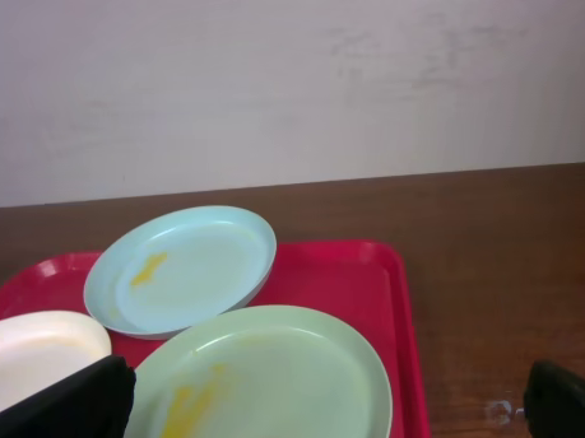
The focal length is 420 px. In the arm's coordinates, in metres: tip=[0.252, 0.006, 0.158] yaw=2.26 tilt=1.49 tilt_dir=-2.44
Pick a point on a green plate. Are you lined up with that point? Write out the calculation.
Green plate: at (267, 382)
Spot straight below the gripper: below the picture
Offset right in the picture ≈ -0.062 m
Offset up in the picture ≈ 0.139 m
Picture right, in the arm's axes = (cos(yaw), sin(yaw)) = (cos(2.26), sin(2.26)) = (-0.636, 0.772)
Picture up, in the arm's axes = (-sin(yaw), cos(yaw)) = (-0.772, -0.636)
Move = offset right × picture right + offset up × picture up = -0.062 × (-0.636, 0.772) + 0.139 × (-0.772, -0.636) = (-0.068, -0.136) m
Goal = tip + move = (0.252, 0.006) + (-0.068, -0.136) = (0.184, -0.130) m
Length of the move = √((-0.068)² + (-0.136)²) = 0.152 m
Lined up (within 0.02 m)? 0.152 ≥ 0.02, so no
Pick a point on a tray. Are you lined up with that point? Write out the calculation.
Tray: at (343, 274)
Spot straight below the gripper: below the picture
Offset right in the picture ≈ -0.003 m
Offset up in the picture ≈ 0.273 m
Picture right, in the arm's axes = (cos(yaw), sin(yaw)) = (cos(2.26), sin(2.26)) = (-0.636, 0.772)
Picture up, in the arm's axes = (-sin(yaw), cos(yaw)) = (-0.772, -0.636)
Move = offset right × picture right + offset up × picture up = -0.003 × (-0.636, 0.772) + 0.273 × (-0.772, -0.636) = (-0.209, -0.176) m
Goal = tip + move = (0.252, 0.006) + (-0.209, -0.176) = (0.043, -0.170) m
Length of the move = √((-0.209)² + (-0.176)²) = 0.273 m
Lined up (within 0.02 m)? 0.273 ≥ 0.02, so no
